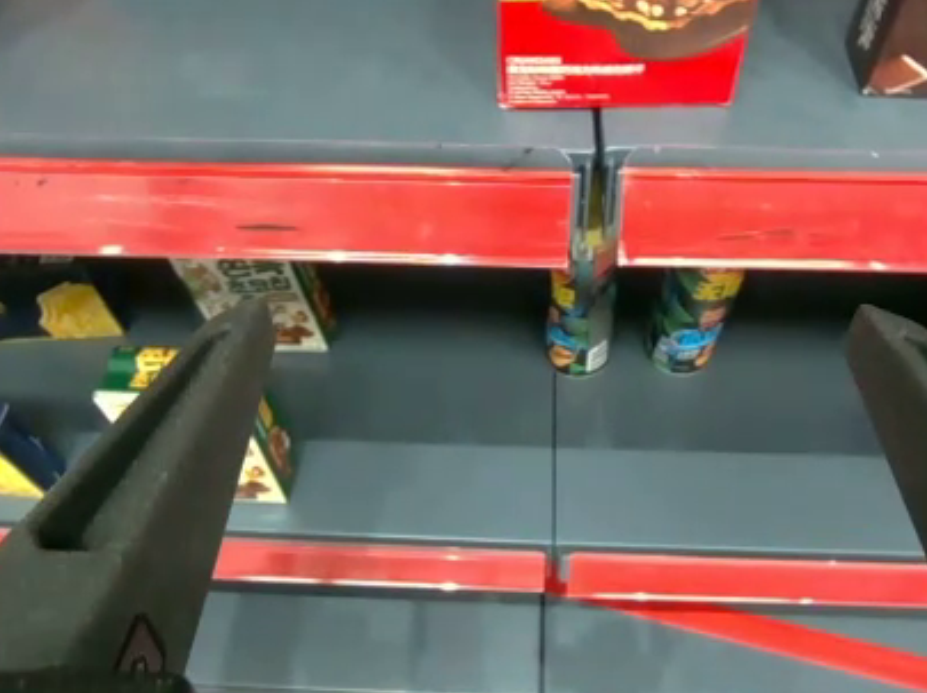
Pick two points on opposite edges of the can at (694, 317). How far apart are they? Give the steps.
Actual size: about 6.3 cm
Edge pixels: (658, 303), (722, 328)
Size in pixels = sqrt((722 - 658)^2 + (328 - 303)^2) = 69 px
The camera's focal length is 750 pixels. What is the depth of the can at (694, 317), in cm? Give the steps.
Depth = focal length * actual size / size in pixels = 750 * 6.3 / 69 = 68.5 cm
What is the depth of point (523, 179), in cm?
30.4
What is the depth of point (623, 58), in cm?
30.3
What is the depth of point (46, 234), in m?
0.323
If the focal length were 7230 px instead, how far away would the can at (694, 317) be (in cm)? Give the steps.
Depth = focal length * actual size / size in pixels = 7230 * 6.3 / 69 = 660.1 cm
